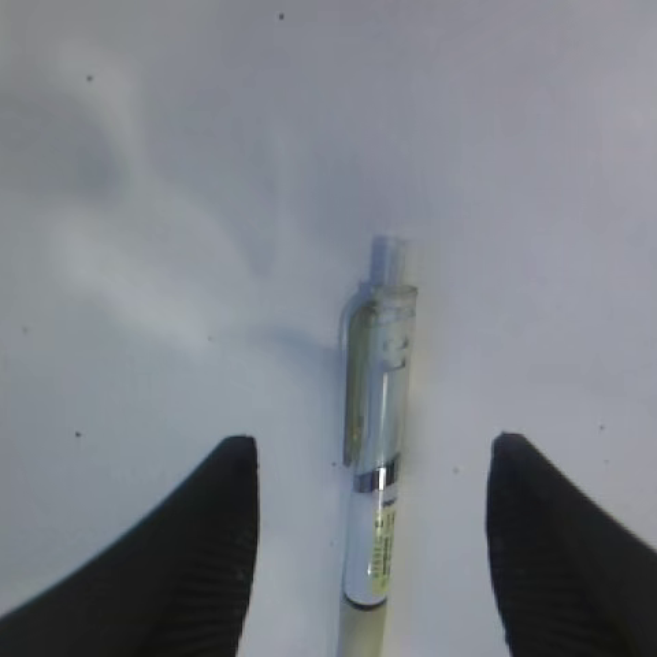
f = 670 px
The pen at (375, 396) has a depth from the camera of 6 inches.
